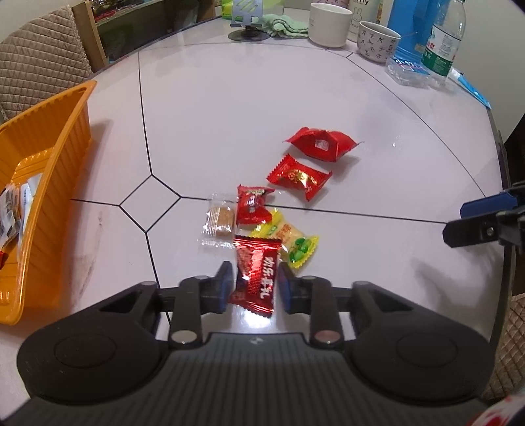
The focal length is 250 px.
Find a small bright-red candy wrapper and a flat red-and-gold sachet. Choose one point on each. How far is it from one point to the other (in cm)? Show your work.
Small bright-red candy wrapper: pixel (250, 205), depth ≈ 18.3 cm
Flat red-and-gold sachet: pixel (299, 177), depth ≈ 19.9 cm
Gap across the image ≈ 4.6 cm
Depth gap = 19.9 - 18.3 = 1.6 cm
Total distance = sqrt(gap across the image^2 + depth gap^2) = sqrt(4.6^2 + 1.6^2) = 4.9 cm
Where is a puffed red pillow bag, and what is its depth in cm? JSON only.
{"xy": [323, 142], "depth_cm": 21.4}
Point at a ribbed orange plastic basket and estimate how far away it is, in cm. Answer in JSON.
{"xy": [49, 183], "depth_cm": 14.8}
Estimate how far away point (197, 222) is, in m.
0.198
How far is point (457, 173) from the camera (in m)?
0.235
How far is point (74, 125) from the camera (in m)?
0.195
